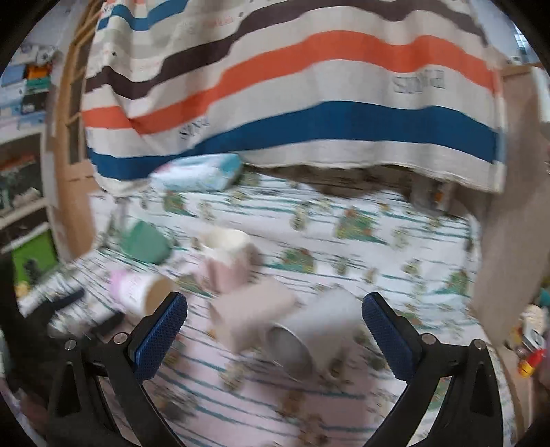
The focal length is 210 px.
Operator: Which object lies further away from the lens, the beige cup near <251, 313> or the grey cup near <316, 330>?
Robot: The beige cup
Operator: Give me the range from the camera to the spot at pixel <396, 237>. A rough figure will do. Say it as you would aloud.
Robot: Three hundred fifty-eight millimetres
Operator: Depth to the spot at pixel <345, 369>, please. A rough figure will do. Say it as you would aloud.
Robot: Two hundred fourteen millimetres
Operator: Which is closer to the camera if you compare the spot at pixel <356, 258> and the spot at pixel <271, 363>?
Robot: The spot at pixel <271, 363>
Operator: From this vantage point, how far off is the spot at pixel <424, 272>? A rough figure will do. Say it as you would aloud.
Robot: Three hundred sixty-one millimetres
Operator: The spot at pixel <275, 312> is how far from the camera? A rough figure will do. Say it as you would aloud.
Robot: Two hundred fifty-one millimetres
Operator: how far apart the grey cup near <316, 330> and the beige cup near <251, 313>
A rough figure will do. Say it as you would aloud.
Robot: Eighty millimetres
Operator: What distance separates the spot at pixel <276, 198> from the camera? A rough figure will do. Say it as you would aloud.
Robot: Three hundred ninety-four millimetres
